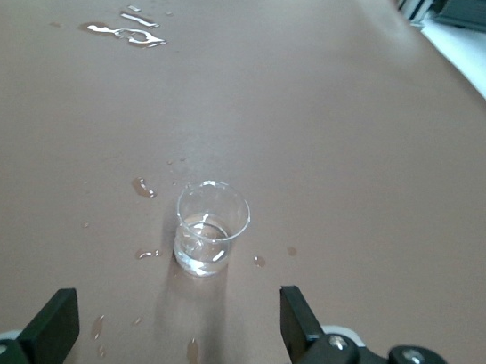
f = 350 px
In the photo, the cup seen at (214, 214) is found to the right of the gripper.
The fingertips would come level with the cup seen at (214, 214) after a forward move of 14 cm.
